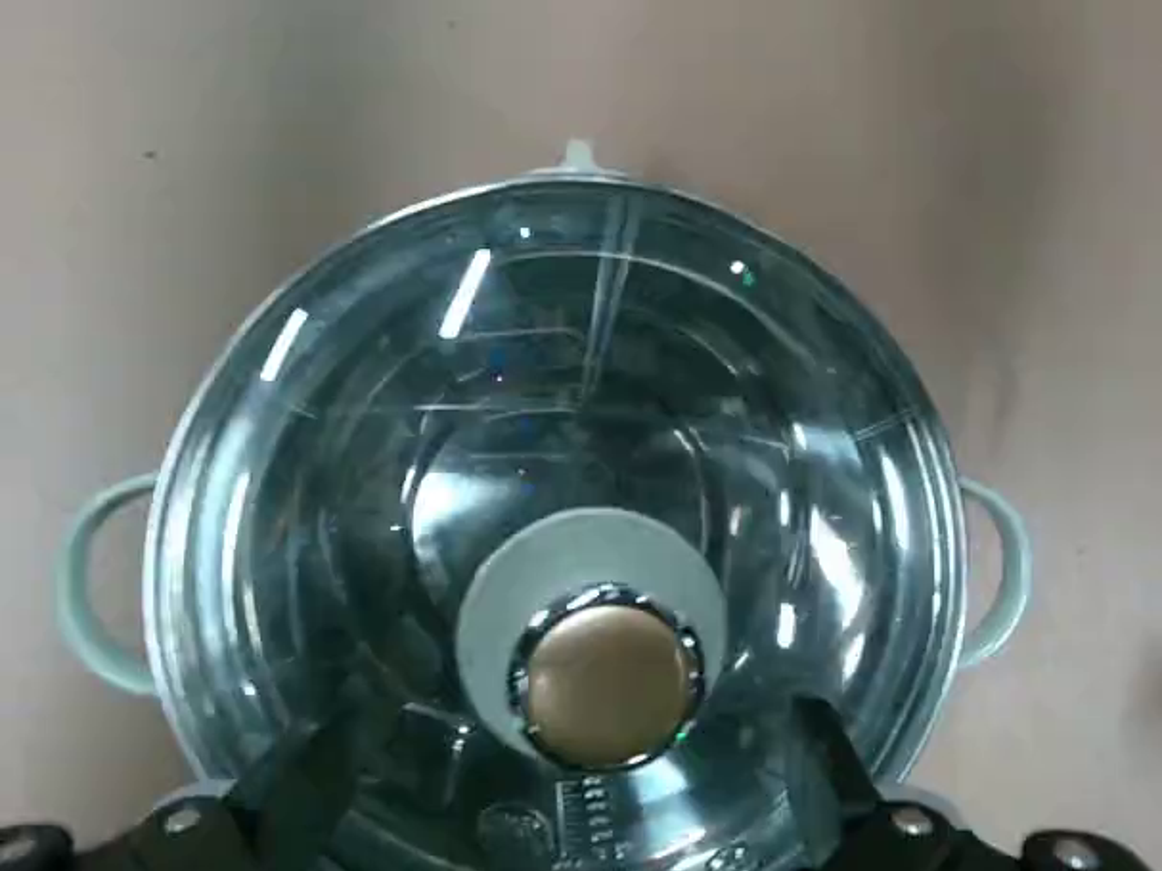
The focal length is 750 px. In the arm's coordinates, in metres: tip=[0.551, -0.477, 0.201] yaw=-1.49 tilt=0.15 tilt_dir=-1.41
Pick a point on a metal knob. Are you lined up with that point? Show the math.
Metal knob: at (605, 676)
Where the gripper would land: (574, 697)
Gap right in the image ≈ 0.007 m
Gap up in the image ≈ 0.004 m
Image right, in the arm's axes = (cos(yaw), sin(yaw)) = (cos(-1.49), sin(-1.49)) = (0.081, -0.997)
Image up, in the arm's axes = (-sin(yaw), cos(yaw)) = (0.997, 0.081)
Move = gap right × image right + gap up × image up = 0.007 × (0.081, -0.997) + 0.004 × (0.997, 0.081) = (0.005, -0.007) m
New position = tip + move = (0.551, -0.477) + (0.005, -0.007) = (0.556, -0.484) m
Distance to move = √(0.005² + (-0.007)²) = 0.009 m
Lined up (within 0.02 m)? 0.009 < 0.02, so yes
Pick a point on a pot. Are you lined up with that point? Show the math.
Pot: at (567, 468)
Where the gripper would land: (574, 697)
Gap right in the image ≈ 0.004 m
Gap up in the image ≈ 0.043 m
Image right, in the arm's axes = (cos(yaw), sin(yaw)) = (cos(-1.49), sin(-1.49)) = (0.081, -0.997)
Image up, in the arm's axes = (-sin(yaw), cos(yaw)) = (0.997, 0.081)
Move = gap right × image right + gap up × image up = 0.004 × (0.081, -0.997) + 0.043 × (0.997, 0.081) = (0.043, -0.001) m
New position = tip + move = (0.551, -0.477) + (0.043, -0.001) = (0.594, -0.478) m
Distance to move = √(0.043² + (-0.001)²) = 0.043 m
Lined up (within 0.02 m)? 0.043 ≥ 0.02, so no
